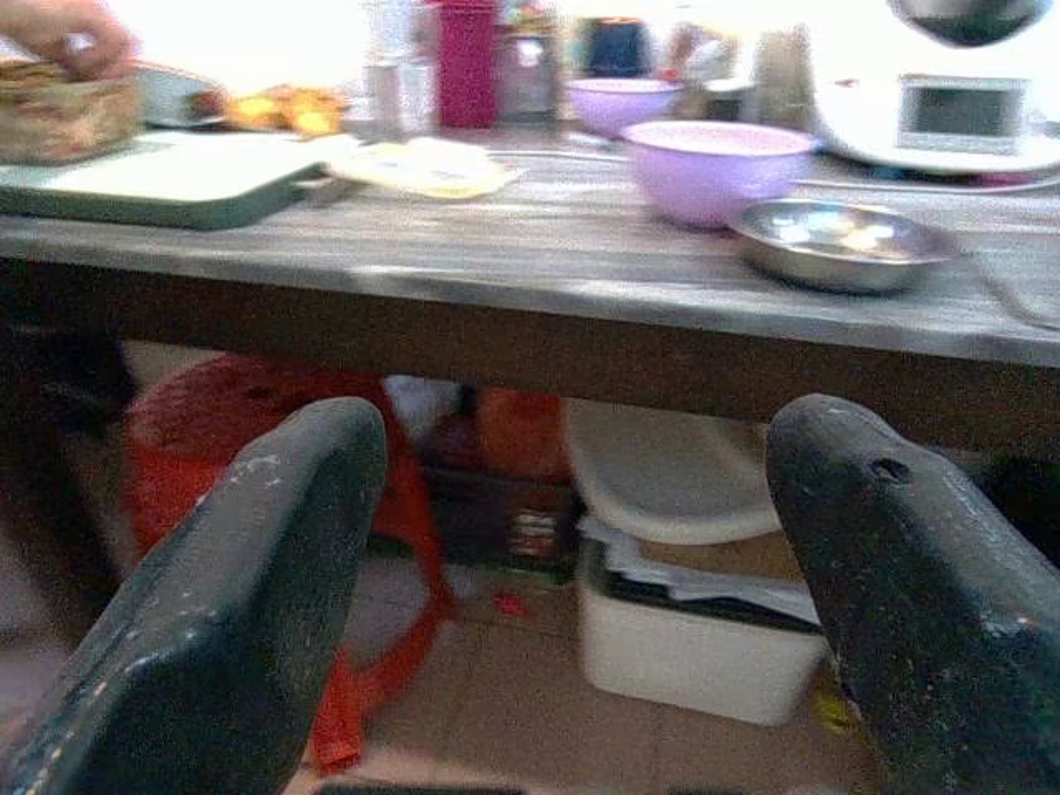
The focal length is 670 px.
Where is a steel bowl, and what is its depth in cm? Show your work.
Location: (815, 260)
Edges: (734, 231), (941, 263)
Size in pixels = √((941 − 734)² + (263 − 231)²) = 209 px
Physical size ≈ 11.8 cm
Depth = focal length × physical size / size in pixels = 670 × 11.8 / 209 = 37.8 cm
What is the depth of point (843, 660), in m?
0.08
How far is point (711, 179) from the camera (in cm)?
46.0
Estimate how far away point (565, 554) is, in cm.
105.9
